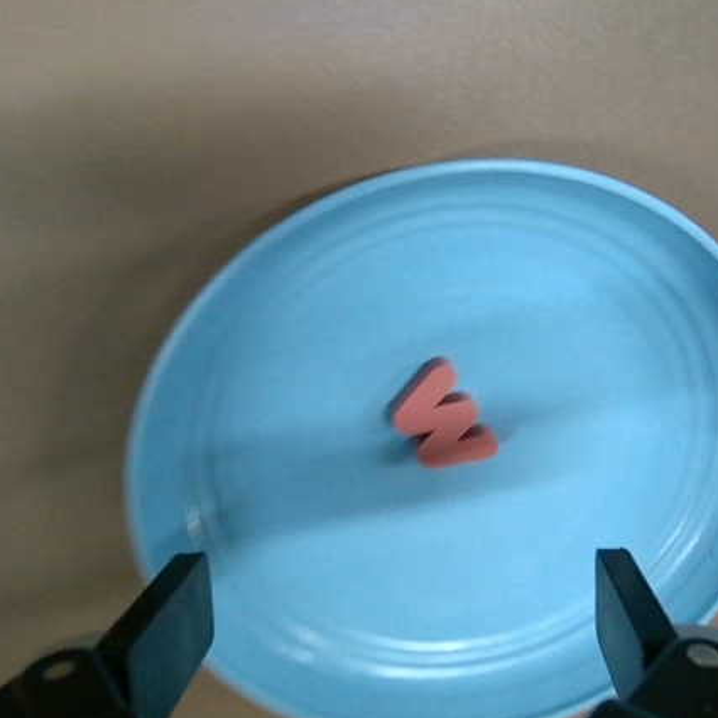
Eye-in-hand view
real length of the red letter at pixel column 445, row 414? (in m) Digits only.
0.032
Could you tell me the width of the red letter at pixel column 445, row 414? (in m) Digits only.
0.021
